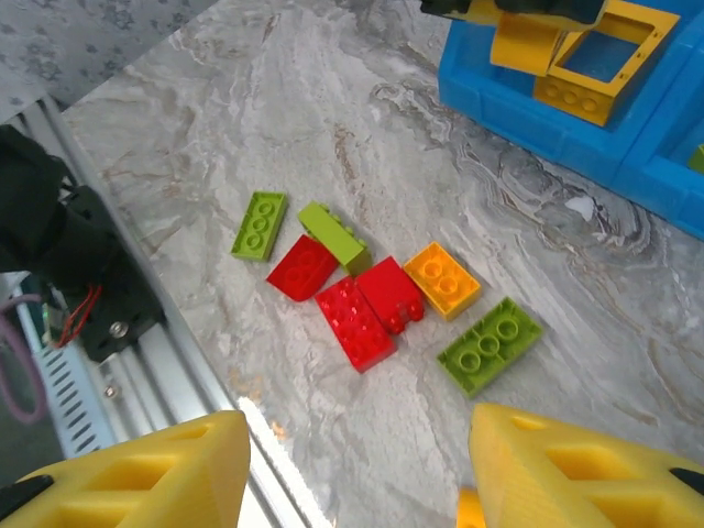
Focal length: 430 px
Prompt: Suppose an object were set at the exact midpoint of the red lego seen at 365,341 and the lime green brick seen at 482,352. Would it show up right of the red lego seen at 365,341 in the image?
Response: Yes

Prompt: As a diptych made by cutting this image in two, which panel omits the lime green brick seen at 482,352, right or left?
Response: Left

